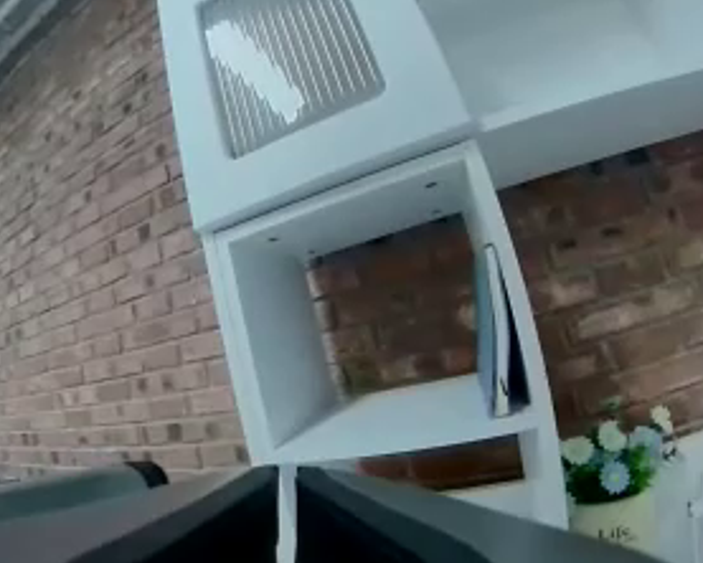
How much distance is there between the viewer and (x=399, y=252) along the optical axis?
0.66 meters

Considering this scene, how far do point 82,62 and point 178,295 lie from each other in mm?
861

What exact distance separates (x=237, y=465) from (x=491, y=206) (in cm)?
70.0

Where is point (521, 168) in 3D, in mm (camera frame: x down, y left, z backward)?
(-144, -221, -477)

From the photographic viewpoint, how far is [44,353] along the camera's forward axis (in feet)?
2.99

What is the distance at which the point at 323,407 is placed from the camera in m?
0.53

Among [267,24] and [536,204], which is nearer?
[267,24]

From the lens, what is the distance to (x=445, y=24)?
0.58 meters

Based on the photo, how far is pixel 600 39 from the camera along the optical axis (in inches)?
20.23

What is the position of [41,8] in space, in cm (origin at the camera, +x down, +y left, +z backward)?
(-111.5, 118.7, -103.7)

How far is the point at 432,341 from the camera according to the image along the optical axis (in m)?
0.64

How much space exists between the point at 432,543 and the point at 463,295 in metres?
0.58

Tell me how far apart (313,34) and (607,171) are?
504mm

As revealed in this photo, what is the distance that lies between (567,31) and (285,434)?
721mm

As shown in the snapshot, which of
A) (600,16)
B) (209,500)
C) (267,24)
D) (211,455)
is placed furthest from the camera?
(211,455)

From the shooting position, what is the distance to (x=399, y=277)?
65.6 cm

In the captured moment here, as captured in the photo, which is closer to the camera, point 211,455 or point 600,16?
point 600,16

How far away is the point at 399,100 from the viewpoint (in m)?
0.34

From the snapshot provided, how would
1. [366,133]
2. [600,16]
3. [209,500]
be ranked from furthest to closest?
[600,16]
[366,133]
[209,500]

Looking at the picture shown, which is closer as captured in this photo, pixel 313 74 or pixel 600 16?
pixel 313 74

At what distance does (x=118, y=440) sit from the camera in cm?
82.2

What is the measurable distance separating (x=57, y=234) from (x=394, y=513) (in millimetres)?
1201

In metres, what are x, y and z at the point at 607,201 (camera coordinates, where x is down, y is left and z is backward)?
(-0.127, -0.415, -0.572)
